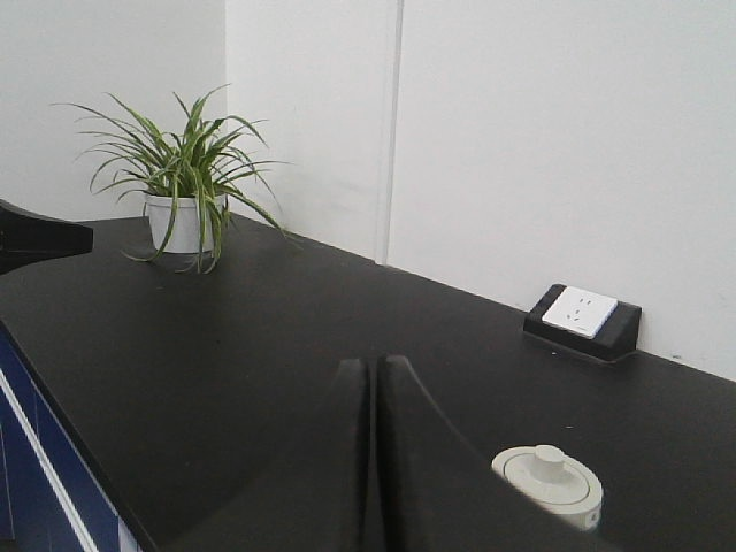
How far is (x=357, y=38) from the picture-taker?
127.3 centimetres

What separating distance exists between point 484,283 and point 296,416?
57.2 cm

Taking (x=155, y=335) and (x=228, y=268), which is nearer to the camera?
(x=155, y=335)

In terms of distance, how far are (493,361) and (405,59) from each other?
0.67m

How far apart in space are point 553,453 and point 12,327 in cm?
79.8

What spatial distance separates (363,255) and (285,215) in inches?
13.36

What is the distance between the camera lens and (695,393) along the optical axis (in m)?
0.75

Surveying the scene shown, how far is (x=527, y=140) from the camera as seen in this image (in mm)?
994

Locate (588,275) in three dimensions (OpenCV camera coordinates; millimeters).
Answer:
(364, 31, 945)

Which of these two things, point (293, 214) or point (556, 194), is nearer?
point (556, 194)

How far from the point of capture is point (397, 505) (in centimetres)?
7.3

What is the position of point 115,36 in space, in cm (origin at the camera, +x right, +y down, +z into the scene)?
(-66.8, -58.6, 152.0)

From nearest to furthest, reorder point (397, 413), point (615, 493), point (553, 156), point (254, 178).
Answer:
point (397, 413) → point (615, 493) → point (553, 156) → point (254, 178)

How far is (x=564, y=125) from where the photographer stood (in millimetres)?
938

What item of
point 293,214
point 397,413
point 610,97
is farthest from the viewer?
point 293,214

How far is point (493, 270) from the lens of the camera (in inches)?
42.87

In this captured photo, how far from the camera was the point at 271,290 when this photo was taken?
3.548 ft

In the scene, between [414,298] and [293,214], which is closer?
[414,298]

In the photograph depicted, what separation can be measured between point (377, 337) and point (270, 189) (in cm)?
87.2

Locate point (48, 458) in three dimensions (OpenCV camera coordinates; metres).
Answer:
(-0.395, 0.250, 0.710)

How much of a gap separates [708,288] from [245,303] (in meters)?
0.72

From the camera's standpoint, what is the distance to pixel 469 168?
1096mm

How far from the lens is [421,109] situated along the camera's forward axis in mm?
1167
